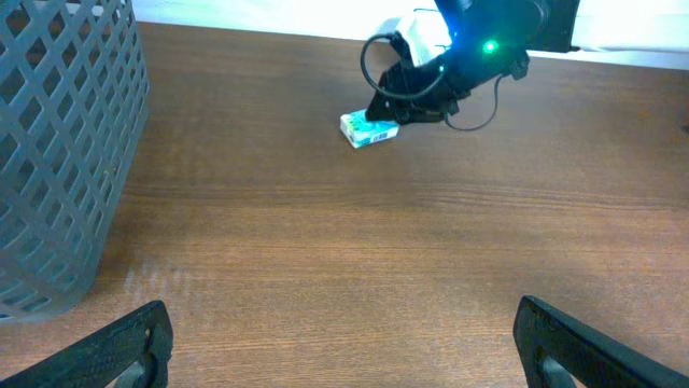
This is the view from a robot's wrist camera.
[request] sideways move needed to align with the basket located at 72,69 (millimetres)? Just the number. Use signs: + is right.
[reply] -219
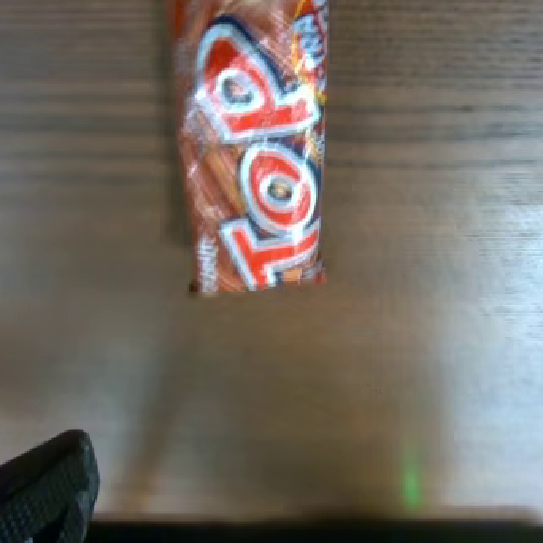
[request] sideways move needed to align with the red wrapper located at 248,29 (millimetres)? Just the number. Positive means right.
[reply] -24
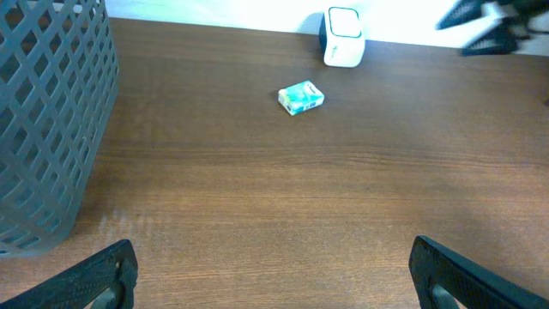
[request] sideways move needed to align with the basket located at 57,51 (millimetres)? Just the number. Use signs: + is right.
[reply] -219
